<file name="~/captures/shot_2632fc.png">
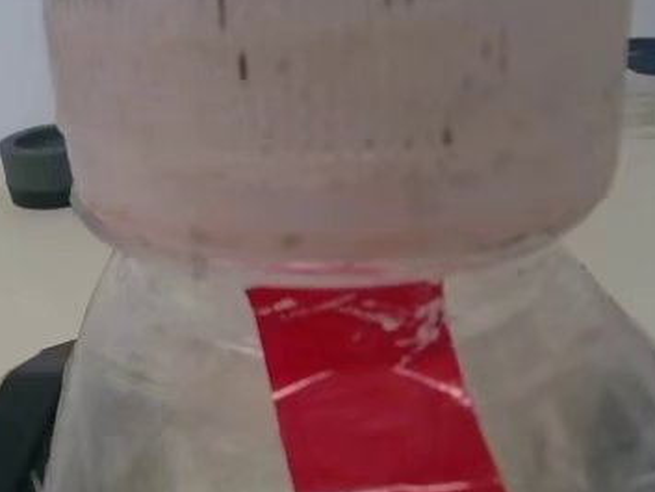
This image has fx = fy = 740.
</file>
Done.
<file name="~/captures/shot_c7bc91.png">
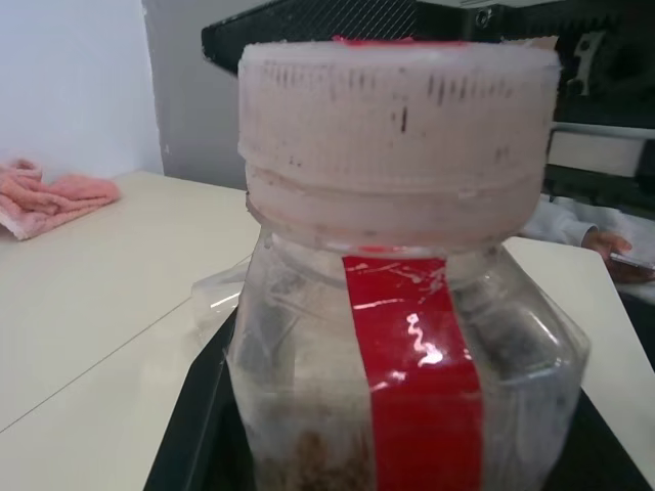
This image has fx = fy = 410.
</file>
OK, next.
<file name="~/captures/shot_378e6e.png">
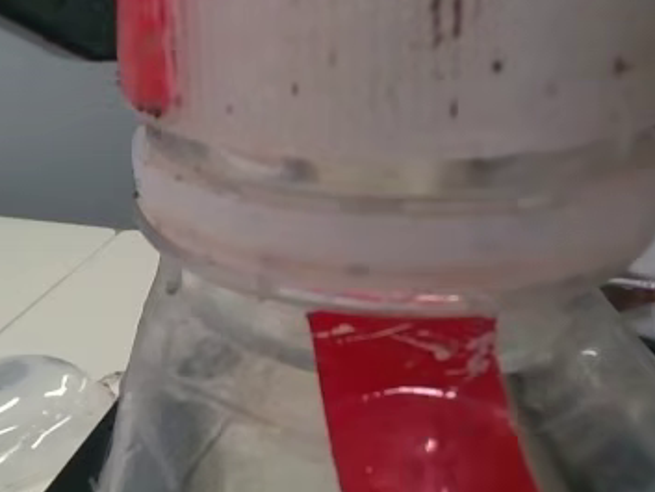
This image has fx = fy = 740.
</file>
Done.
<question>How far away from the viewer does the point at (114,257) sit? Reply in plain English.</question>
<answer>The point at (114,257) appears at a camera distance of 55.1 cm.</answer>
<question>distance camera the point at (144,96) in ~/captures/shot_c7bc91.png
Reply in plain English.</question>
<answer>The point at (144,96) in ~/captures/shot_c7bc91.png has a depth from the camera of 74.1 cm.</answer>
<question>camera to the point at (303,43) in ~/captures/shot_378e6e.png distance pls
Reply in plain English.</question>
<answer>The scene depth at the point at (303,43) in ~/captures/shot_378e6e.png is 6.3 cm.</answer>
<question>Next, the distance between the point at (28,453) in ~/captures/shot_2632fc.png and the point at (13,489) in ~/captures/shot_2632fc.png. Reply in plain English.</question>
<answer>The direct distance between the point at (28,453) in ~/captures/shot_2632fc.png and the point at (13,489) in ~/captures/shot_2632fc.png works out to 0.4 cm.</answer>
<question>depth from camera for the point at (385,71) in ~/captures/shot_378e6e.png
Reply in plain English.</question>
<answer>The point at (385,71) in ~/captures/shot_378e6e.png is at a depth of 6.5 cm.</answer>
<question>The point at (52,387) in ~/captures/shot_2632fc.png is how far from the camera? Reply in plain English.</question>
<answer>The distance from the camera to the point at (52,387) in ~/captures/shot_2632fc.png is 7.0 cm.</answer>
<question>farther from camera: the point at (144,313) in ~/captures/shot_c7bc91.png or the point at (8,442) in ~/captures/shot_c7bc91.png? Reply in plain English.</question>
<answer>Of the point at (144,313) in ~/captures/shot_c7bc91.png and the point at (8,442) in ~/captures/shot_c7bc91.png, the one with the larger depth is the point at (144,313) in ~/captures/shot_c7bc91.png.</answer>
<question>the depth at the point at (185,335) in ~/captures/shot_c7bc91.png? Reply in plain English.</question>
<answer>The camera sees the point at (185,335) in ~/captures/shot_c7bc91.png at a depth of 31.9 cm.</answer>
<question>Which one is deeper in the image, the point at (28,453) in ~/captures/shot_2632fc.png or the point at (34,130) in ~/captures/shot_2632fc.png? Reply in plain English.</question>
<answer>Comparing the point at (28,453) in ~/captures/shot_2632fc.png and the point at (34,130) in ~/captures/shot_2632fc.png, the more distant object is the point at (34,130) in ~/captures/shot_2632fc.png.</answer>
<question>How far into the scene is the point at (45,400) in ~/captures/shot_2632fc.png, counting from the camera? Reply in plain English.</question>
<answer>Relative to the camera, the point at (45,400) in ~/captures/shot_2632fc.png sits at a depth of 6.8 cm.</answer>
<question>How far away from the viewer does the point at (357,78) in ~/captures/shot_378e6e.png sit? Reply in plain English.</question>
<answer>Relative to the camera, the point at (357,78) in ~/captures/shot_378e6e.png sits at a depth of 6.5 cm.</answer>
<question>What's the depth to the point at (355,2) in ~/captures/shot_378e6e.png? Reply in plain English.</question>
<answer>The picture puts the point at (355,2) in ~/captures/shot_378e6e.png at a depth of 6.2 cm.</answer>
